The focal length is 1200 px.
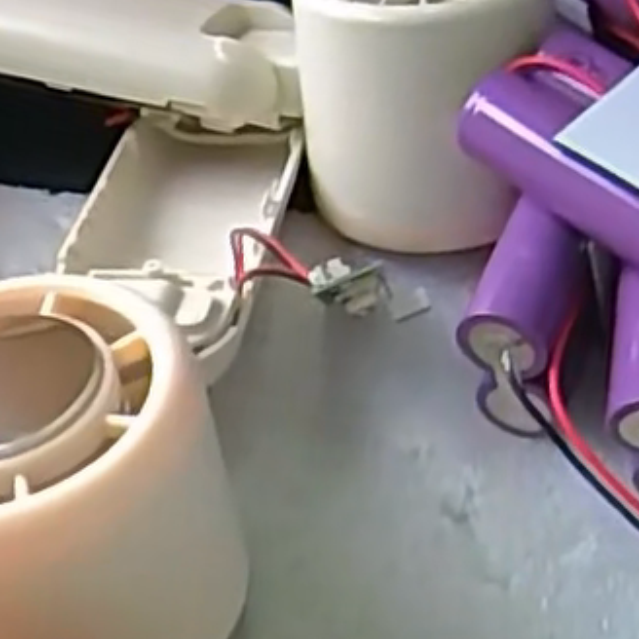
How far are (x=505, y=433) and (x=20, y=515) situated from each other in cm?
11.1

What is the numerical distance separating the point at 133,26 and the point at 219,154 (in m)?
0.04

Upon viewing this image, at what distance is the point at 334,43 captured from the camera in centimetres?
24.5

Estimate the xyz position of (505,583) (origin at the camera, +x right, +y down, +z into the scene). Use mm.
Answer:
(35, 50, 225)

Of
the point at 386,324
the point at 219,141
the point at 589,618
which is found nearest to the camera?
the point at 589,618

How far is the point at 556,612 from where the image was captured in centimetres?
22.2

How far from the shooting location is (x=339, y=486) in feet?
0.78

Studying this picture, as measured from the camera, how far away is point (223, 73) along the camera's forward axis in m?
0.27

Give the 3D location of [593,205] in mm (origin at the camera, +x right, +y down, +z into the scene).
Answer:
(52, -21, 226)

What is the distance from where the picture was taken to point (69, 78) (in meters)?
0.28

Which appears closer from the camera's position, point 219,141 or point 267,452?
point 267,452

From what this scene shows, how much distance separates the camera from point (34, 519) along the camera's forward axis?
0.17 metres

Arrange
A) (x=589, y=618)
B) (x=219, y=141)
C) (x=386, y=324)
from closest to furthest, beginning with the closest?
(x=589, y=618) < (x=386, y=324) < (x=219, y=141)

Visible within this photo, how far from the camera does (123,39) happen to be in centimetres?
27.7

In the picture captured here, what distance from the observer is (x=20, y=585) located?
0.17 m

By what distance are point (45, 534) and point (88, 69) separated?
138mm

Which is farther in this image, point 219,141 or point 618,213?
point 219,141

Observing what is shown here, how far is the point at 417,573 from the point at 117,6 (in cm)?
15.2

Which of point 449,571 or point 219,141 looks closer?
point 449,571

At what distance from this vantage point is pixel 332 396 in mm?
250

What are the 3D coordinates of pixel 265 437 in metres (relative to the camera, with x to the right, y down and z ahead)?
(-0.011, 0.024, 0.243)

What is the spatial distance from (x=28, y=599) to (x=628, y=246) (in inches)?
4.84

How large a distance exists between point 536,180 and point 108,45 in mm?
105
